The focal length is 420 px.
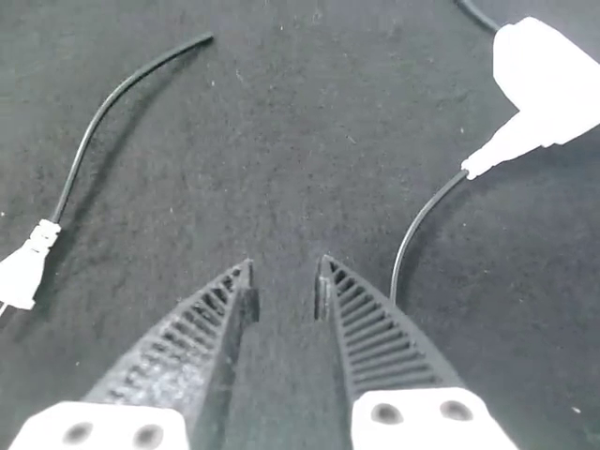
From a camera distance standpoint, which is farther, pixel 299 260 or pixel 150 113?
pixel 150 113

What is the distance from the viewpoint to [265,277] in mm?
183

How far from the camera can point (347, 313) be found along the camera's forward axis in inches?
4.27

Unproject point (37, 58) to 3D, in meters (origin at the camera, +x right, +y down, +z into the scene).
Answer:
(-0.142, -0.088, 0.235)

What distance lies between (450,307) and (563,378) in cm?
4.6

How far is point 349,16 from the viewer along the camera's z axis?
0.718 feet

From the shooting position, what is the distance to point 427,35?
0.210m

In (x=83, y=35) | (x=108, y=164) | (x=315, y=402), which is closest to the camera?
(x=315, y=402)

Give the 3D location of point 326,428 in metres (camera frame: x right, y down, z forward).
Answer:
(0.012, 0.080, 0.162)

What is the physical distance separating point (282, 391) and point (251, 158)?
103 mm

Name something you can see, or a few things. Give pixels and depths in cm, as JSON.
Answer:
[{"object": "plug", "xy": [21, 272], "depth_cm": 19.2}, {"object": "white adapter", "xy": [553, 79], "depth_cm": 17.0}]

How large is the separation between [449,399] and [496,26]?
18.8 centimetres

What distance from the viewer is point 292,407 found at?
0.545 ft

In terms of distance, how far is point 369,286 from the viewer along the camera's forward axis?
11.6 cm

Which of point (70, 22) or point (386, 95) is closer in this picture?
point (386, 95)

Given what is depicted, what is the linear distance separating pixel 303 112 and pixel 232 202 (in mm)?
56

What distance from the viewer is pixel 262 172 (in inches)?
7.82

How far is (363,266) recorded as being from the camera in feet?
0.586
